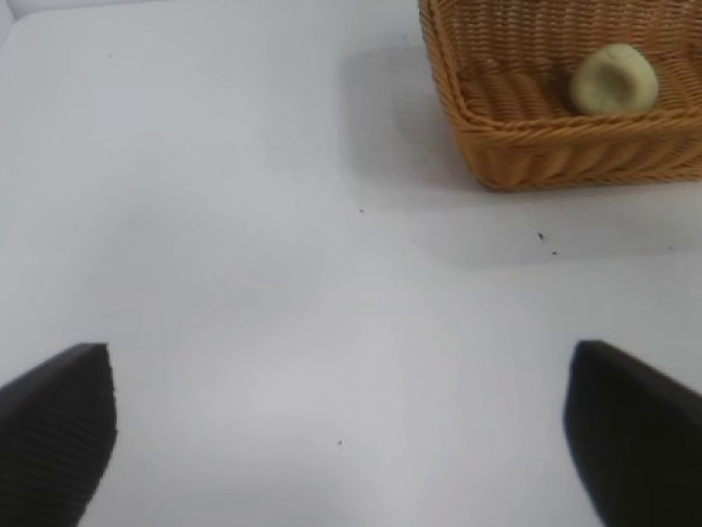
[request] How far is the spot at 192,61 from where the picture was taken? Tell me briefly.
[reply] I'd say 0.54 meters.
[request] Camera-to-spot at 148,370 range? Tell me briefly.
[reply] It's roughly 0.37 meters from the lens.
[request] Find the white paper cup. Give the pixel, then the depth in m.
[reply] There isn't a white paper cup in this view.
